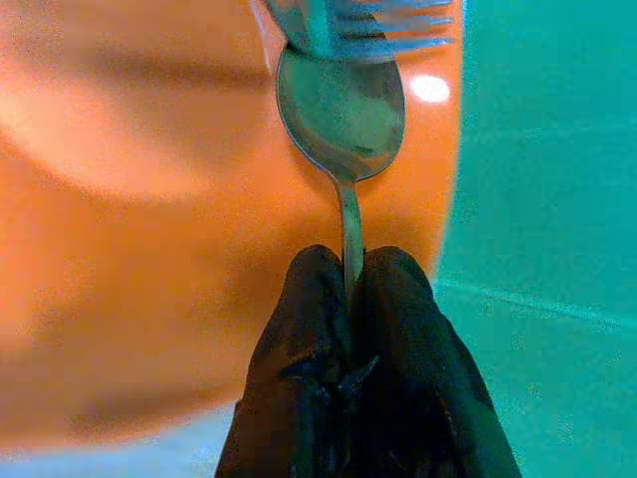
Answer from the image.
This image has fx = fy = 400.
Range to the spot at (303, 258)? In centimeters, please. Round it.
I'd estimate 9 centimeters.
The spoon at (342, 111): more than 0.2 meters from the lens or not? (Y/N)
N
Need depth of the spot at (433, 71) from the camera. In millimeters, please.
Approximately 130 millimeters.
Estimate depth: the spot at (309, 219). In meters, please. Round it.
The spot at (309, 219) sits about 0.12 meters away.
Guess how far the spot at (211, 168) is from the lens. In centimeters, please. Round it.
That's 12 centimeters.
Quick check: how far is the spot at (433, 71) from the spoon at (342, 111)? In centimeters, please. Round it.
It comes to 4 centimeters.
